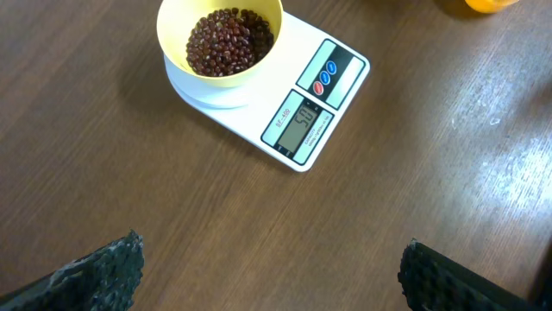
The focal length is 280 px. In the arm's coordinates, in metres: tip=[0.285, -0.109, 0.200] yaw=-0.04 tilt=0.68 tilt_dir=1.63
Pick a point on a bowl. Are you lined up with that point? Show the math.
Bowl: pixel (181, 12)
Spot straight below the gripper: (291, 230)
Error right in the picture ≈ -0.109 m
Error up in the picture ≈ 0.215 m
Picture right, in the arm's axes = (cos(yaw), sin(yaw)) = (cos(-0.04), sin(-0.04)) = (0.999, -0.040)
Picture up, in the arm's axes = (-sin(yaw), cos(yaw)) = (0.040, 0.999)
Move = error right * picture right + error up * picture up = -0.109 * (0.999, -0.040) + 0.215 * (0.040, 0.999) = (-0.100, 0.219) m
Goal = tip + move = (0.285, -0.109) + (-0.100, 0.219) = (0.185, 0.110) m
Distance to move = sqrt((-0.100)^2 + 0.219^2) = 0.241 m
Lined up (within 0.02 m)? 0.241 >= 0.02, so no
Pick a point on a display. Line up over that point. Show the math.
Display: pixel (291, 137)
Spot straight below the gripper: (291, 230)
Error right in the picture ≈ 0.002 m
Error up in the picture ≈ 0.096 m
Picture right, in the arm's axes = (cos(yaw), sin(yaw)) = (cos(-0.04), sin(-0.04)) = (0.999, -0.040)
Picture up, in the arm's axes = (-sin(yaw), cos(yaw)) = (0.040, 0.999)
Move = error right * picture right + error up * picture up = 0.002 * (0.999, -0.040) + 0.096 * (0.040, 0.999) = (0.006, 0.096) m
Goal = tip + move = (0.285, -0.109) + (0.006, 0.096) = (0.291, -0.013) m
Distance to move = sqrt(0.006^2 + 0.096^2) = 0.096 m
Lined up to begin with (within 0.02 m)? 0.096 >= 0.02, so no
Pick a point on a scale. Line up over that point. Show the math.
Scale: pixel (282, 111)
Spot straight below the gripper: (291, 230)
Error right in the picture ≈ -0.008 m
Error up in the picture ≈ 0.126 m
Picture right, in the arm's axes = (cos(yaw), sin(yaw)) = (cos(-0.04), sin(-0.04)) = (0.999, -0.040)
Picture up, in the arm's axes = (-sin(yaw), cos(yaw)) = (0.040, 0.999)
Move = error right * picture right + error up * picture up = -0.008 * (0.999, -0.040) + 0.126 * (0.040, 0.999) = (-0.003, 0.126) m
Goal = tip + move = (0.285, -0.109) + (-0.003, 0.126) = (0.282, 0.017) m
Distance to move = sqrt((-0.003)^2 + 0.126^2) = 0.126 m
Lined up to begin with (within 0.02 m)? 0.126 >= 0.02, so no
